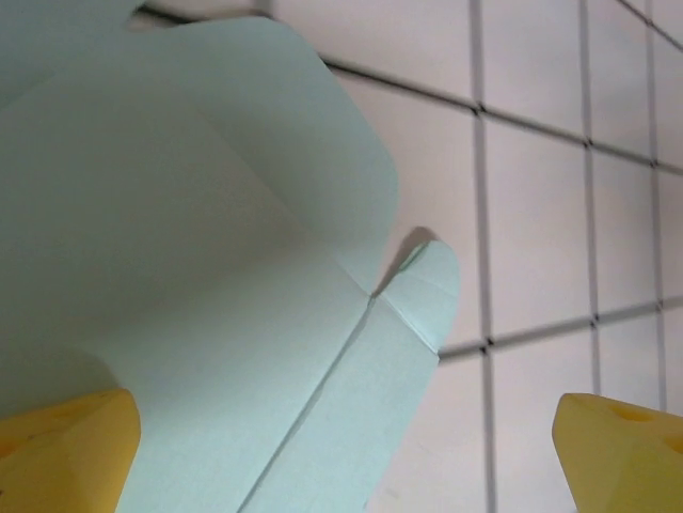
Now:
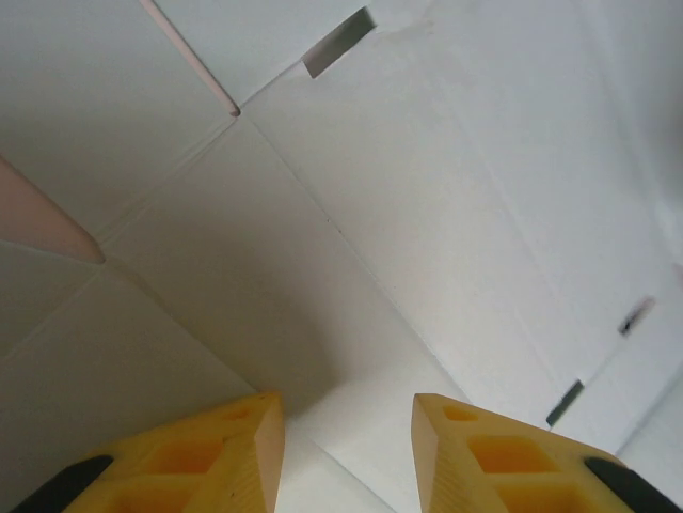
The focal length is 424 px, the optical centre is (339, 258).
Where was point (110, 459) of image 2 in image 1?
on the gripper
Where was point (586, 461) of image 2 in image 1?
on the gripper
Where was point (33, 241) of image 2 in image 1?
out of view
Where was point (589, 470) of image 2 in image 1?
on the gripper
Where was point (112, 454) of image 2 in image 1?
on the gripper
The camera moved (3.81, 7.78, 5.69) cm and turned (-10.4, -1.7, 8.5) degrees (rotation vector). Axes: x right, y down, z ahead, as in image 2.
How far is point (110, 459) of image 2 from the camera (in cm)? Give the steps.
Same point in image 1: it moves with the camera, so can't triangulate
Depth by eye ≈ 6.4 cm
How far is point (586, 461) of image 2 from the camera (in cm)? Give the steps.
Same point in image 1: it moves with the camera, so can't triangulate
Depth by eye ≈ 6.3 cm
